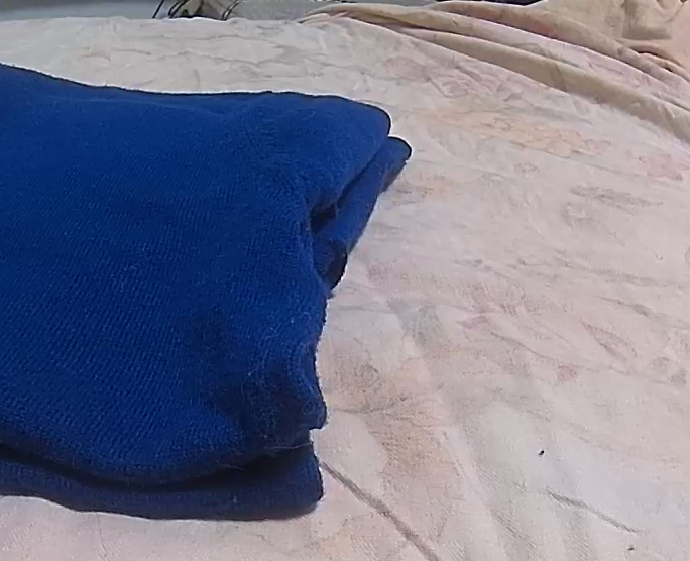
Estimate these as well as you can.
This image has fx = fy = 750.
Point column 538, row 430 appears at a camera distance of 19 cm.
Point column 575, row 163 appears at a camera distance of 40 cm.
Point column 458, row 417 appears at a camera distance of 20 cm.
Point column 315, row 136 appears at a camera distance of 28 cm.
Point column 260, row 15 appears at a camera distance of 104 cm.
